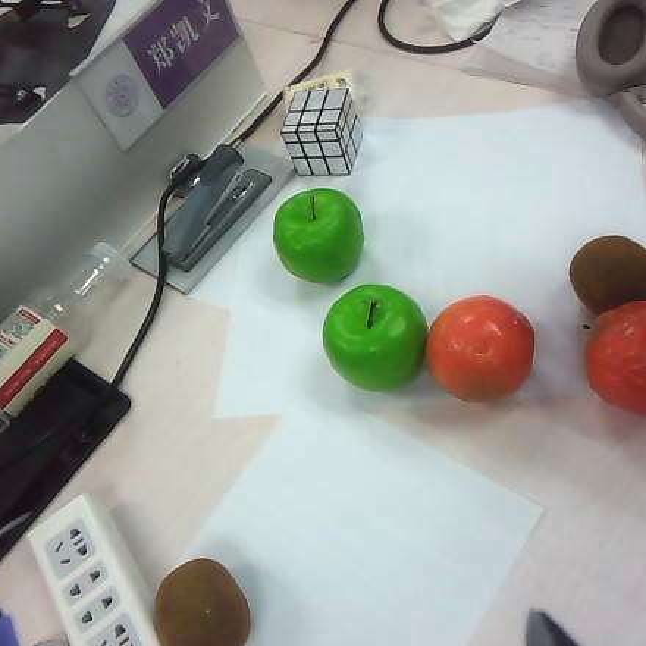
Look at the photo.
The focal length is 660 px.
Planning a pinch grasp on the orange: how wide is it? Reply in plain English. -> Just about 7cm.
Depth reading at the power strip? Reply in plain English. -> Approximately 48cm.
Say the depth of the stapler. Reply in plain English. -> The stapler sits about 65cm away.
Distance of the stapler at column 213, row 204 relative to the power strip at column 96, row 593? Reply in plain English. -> About 37cm.
